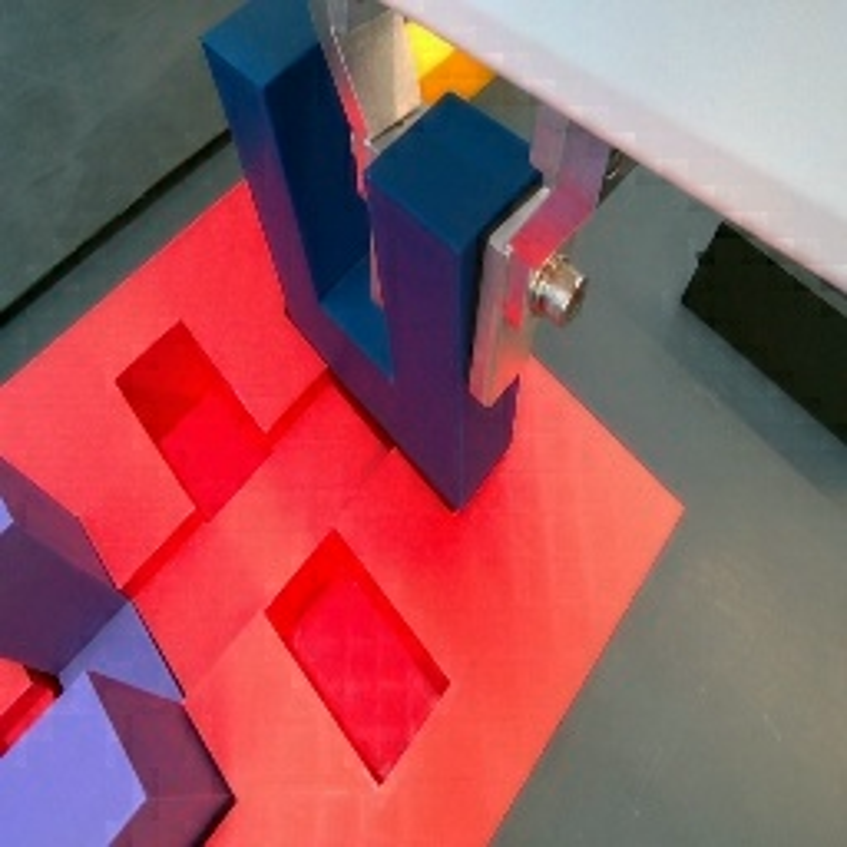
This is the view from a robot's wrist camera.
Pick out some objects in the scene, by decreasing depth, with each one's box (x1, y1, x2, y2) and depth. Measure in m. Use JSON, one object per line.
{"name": "yellow block", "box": [407, 23, 493, 106], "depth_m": 0.324}
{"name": "black block", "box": [682, 225, 847, 443], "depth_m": 0.257}
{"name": "red board", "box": [0, 185, 682, 847], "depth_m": 0.221}
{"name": "purple block", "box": [0, 675, 232, 847], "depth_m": 0.118}

